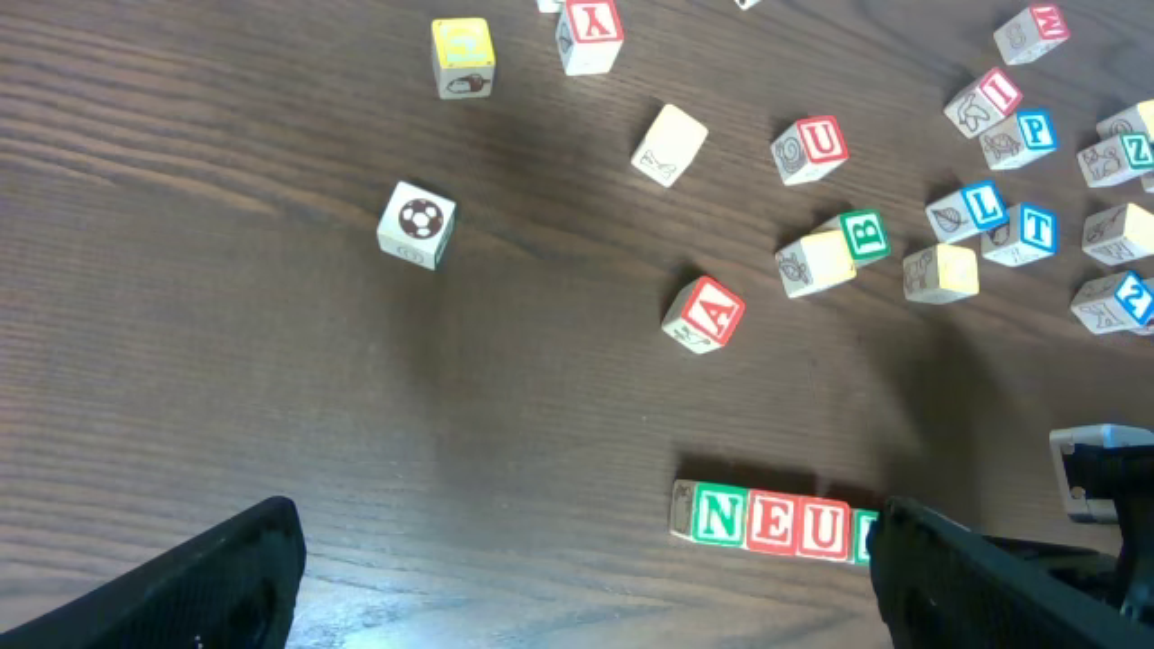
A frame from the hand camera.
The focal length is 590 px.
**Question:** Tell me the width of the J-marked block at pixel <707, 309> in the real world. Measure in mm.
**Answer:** 35

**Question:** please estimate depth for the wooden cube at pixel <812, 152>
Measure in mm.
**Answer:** 355

